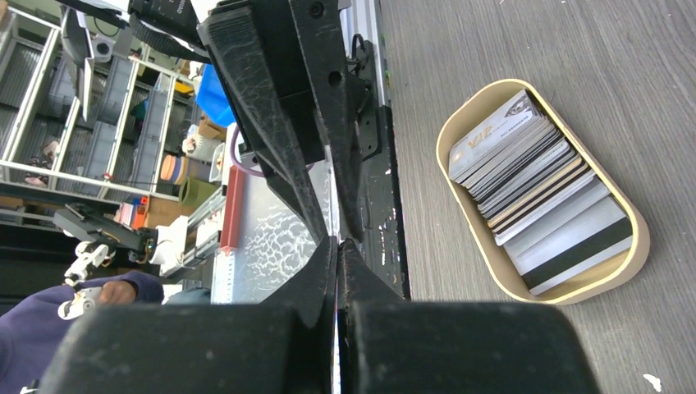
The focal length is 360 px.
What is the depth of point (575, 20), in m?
0.312
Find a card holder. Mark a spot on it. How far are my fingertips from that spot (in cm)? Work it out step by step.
Where the fingertips would meet: at (336, 244), depth ≈ 14.9 cm
Card holder: at (588, 287), depth ≈ 22.4 cm
Forward = object depth − fingertip depth = 22.4 − 14.9 = 7.5 cm
Right of the fingertips ≈ 15.9 cm
Down from the fingertips ≈ 3.7 cm
Straight-line distance = √(forward² + right² + down²) = √(7.5² + 15.9² + 3.7²) = 18.0 cm
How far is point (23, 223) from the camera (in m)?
3.737
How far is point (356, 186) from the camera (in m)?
0.173
